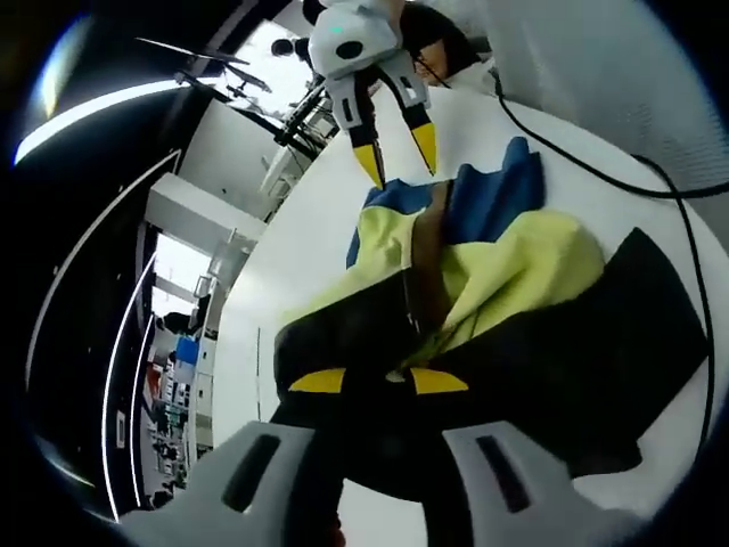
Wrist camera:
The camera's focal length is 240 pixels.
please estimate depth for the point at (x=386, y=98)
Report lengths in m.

It's 0.461 m away.

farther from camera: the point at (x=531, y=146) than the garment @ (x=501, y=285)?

Yes

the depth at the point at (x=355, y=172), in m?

Estimated at 0.389 m.

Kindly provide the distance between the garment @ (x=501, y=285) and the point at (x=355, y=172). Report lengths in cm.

33.8 cm or so.

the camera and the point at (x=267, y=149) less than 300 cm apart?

No

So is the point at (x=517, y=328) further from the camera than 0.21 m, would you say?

No

